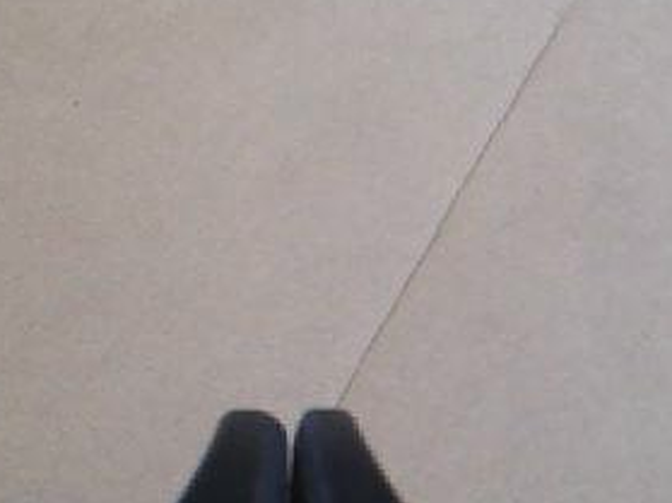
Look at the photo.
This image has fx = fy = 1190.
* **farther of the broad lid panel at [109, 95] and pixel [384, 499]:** the broad lid panel at [109, 95]
